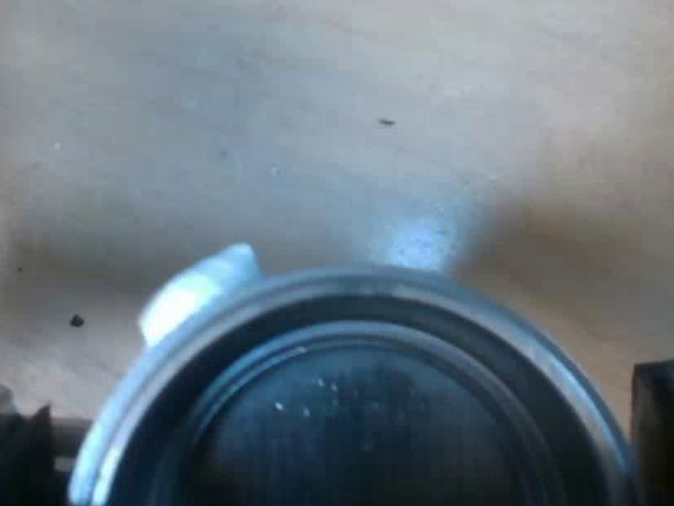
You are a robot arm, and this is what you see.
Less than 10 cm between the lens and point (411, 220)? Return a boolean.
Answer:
false
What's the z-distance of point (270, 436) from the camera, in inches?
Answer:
4.8
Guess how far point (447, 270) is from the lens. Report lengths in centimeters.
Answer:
26.2
